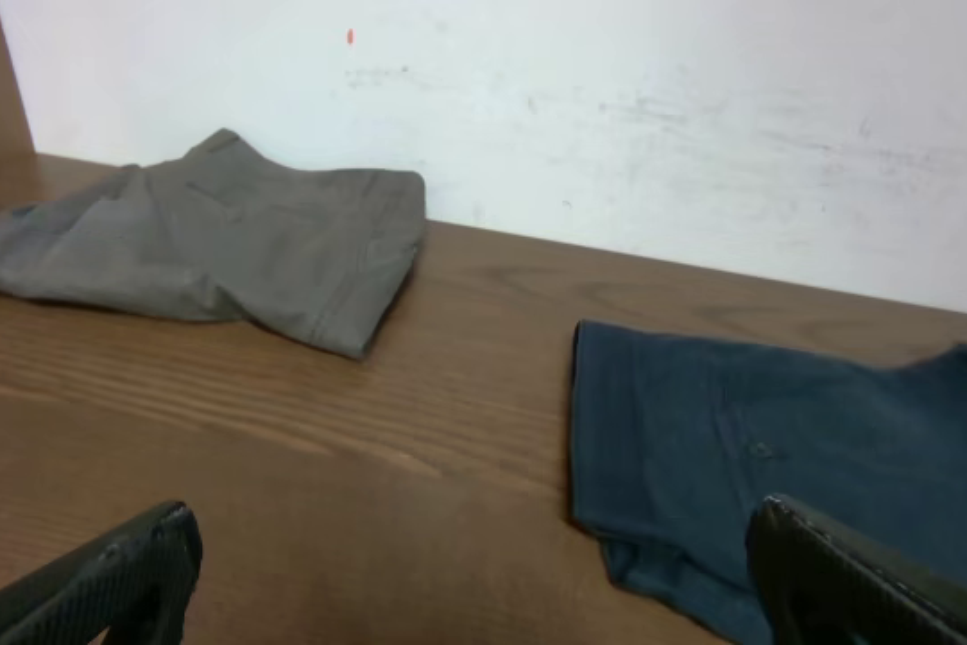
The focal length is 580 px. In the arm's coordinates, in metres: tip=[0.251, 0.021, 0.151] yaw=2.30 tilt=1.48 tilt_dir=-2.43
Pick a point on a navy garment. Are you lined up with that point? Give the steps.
Navy garment: pixel (715, 421)
Going straight down, the gripper lands: below the picture
Gap right in the picture ≈ 0.177 m
Gap up in the picture ≈ 0.216 m
Picture right, in the arm's axes = (cos(yaw), sin(yaw)) = (cos(2.30), sin(2.30)) = (-0.666, 0.746)
Picture up, in the arm's axes = (-sin(yaw), cos(yaw)) = (-0.746, -0.666)
Move = gap right × picture right + gap up × picture up = 0.177 × (-0.666, 0.746) + 0.216 × (-0.746, -0.666) = (-0.279, -0.012) m
Target = tip + move = (0.251, 0.021) + (-0.279, -0.012) = (-0.028, 0.009) m
Length of the move = √((-0.279)² + (-0.012)²) = 0.279 m
Lined up (within 0.02 m)? 0.279 ≥ 0.02, so no
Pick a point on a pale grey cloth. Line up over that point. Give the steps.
Pale grey cloth: pixel (213, 235)
Going straight down, the gripper lands: below the picture
Gap right in the picture ≈ -0.189 m
Gap up in the picture ≈ 0.370 m
Picture right, in the arm's axes = (cos(yaw), sin(yaw)) = (cos(2.30), sin(2.30)) = (-0.666, 0.746)
Picture up, in the arm's axes = (-sin(yaw), cos(yaw)) = (-0.746, -0.666)
Move = gap right × picture right + gap up × picture up = -0.189 × (-0.666, 0.746) + 0.370 × (-0.746, -0.666) = (-0.150, -0.387) m
Target = tip + move = (0.251, 0.021) + (-0.150, -0.387) = (0.101, -0.366) m
Length of the move = √((-0.150)² + (-0.387)²) = 0.415 m
Lined up before the move (within 0.02 m)? 0.415 ≥ 0.02, so no
